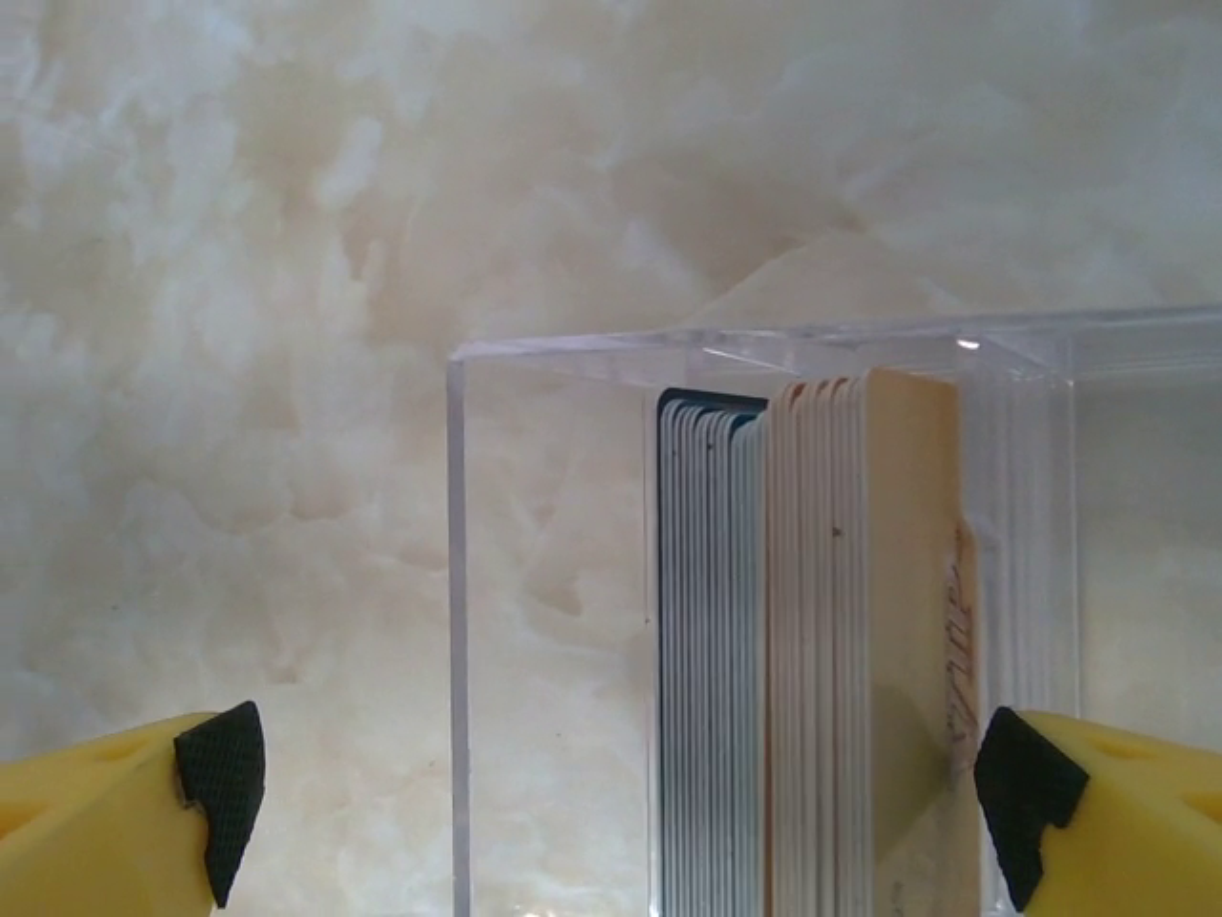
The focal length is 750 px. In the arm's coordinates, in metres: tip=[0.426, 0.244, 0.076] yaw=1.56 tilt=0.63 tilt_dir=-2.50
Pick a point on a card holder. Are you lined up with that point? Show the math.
Card holder: pixel (457, 631)
Where the gripper would land, going straight down: (743, 651)
Error right in the picture ≈ -0.069 m
Error up in the picture ≈ 0.000 m
Picture right, in the arm's axes = (cos(yaw), sin(yaw)) = (cos(1.56), sin(1.56)) = (0.011, 1.000)
Picture up, in the arm's axes = (-sin(yaw), cos(yaw)) = (-1.000, 0.011)
Move = error right × picture right + error up × picture up = -0.069 × (0.011, 1.000) + 0.000 × (-1.000, 0.011) = (-0.001, -0.069) m
New position = tip + move = (0.426, 0.244) + (-0.001, -0.069) = (0.425, 0.175) m
Distance to move = √((-0.001)² + (-0.069)²) = 0.069 m
Lined up (within 0.02 m)? 0.069 ≥ 0.02, so no
